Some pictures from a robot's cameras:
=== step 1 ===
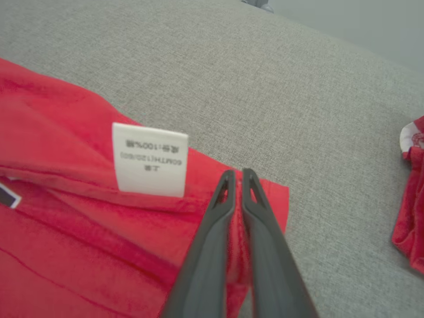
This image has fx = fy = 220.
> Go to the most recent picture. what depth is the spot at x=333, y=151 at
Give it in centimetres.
around 16.2 centimetres
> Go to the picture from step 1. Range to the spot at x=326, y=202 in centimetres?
around 14.3 centimetres
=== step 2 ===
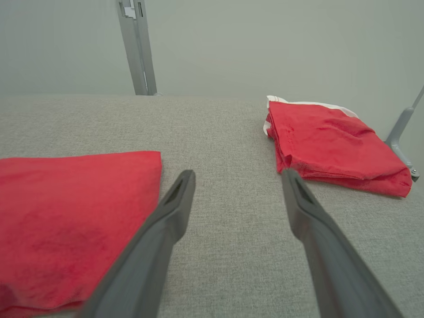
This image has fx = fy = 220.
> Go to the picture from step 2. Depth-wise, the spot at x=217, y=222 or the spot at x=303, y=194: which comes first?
the spot at x=303, y=194
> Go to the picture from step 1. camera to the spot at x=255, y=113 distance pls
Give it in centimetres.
around 17.5 centimetres
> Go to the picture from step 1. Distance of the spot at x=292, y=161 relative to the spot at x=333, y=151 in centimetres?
around 3.7 centimetres
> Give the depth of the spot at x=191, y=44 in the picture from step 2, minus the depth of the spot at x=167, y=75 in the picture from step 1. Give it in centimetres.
41.6 centimetres
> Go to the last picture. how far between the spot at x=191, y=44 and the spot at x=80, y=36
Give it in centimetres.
around 29.5 centimetres
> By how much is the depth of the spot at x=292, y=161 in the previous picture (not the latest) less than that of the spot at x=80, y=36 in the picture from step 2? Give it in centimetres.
43.6 centimetres
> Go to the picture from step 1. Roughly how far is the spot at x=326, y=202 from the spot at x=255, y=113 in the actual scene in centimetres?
around 8.7 centimetres
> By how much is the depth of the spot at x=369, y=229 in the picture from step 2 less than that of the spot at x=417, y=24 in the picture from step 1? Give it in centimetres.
16.3 centimetres
